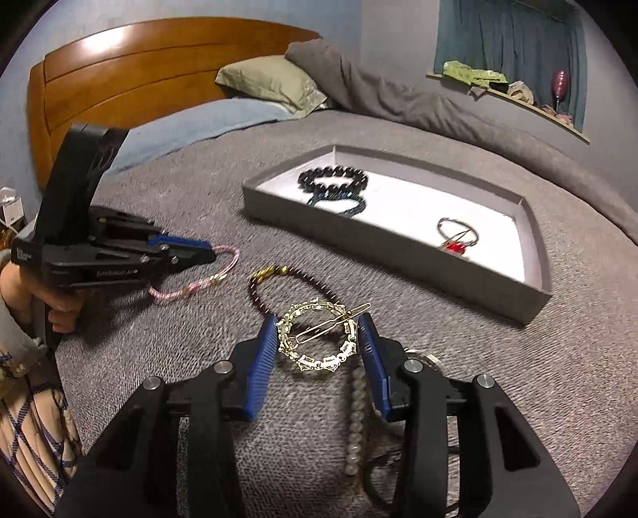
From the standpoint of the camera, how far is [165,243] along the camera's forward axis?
16.7 centimetres

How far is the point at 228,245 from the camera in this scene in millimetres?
205

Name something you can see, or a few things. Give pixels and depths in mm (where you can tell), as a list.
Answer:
- gold wreath hair clip (317,338): 127 mm
- pearl strand (355,418)
- tray (398,255): 171 mm

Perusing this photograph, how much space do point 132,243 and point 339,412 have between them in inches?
6.81

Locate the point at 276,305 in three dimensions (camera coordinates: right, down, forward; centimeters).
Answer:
(-2.6, 2.8, 15.6)

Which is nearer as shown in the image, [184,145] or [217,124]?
[184,145]

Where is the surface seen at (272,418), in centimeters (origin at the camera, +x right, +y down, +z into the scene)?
(-2.2, 7.9, 10.3)

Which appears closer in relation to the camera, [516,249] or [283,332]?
[283,332]

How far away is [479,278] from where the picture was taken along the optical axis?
140 mm

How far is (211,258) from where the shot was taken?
18.9cm

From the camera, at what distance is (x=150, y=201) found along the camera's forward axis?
11.04 inches

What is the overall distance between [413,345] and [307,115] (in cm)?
89.3

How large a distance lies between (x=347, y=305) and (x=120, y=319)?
18.0cm

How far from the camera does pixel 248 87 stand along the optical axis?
0.81 metres

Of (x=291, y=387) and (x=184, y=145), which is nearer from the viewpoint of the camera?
(x=291, y=387)

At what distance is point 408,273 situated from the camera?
6.94 inches

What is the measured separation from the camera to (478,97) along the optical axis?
4.518 feet

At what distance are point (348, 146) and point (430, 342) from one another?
305 millimetres
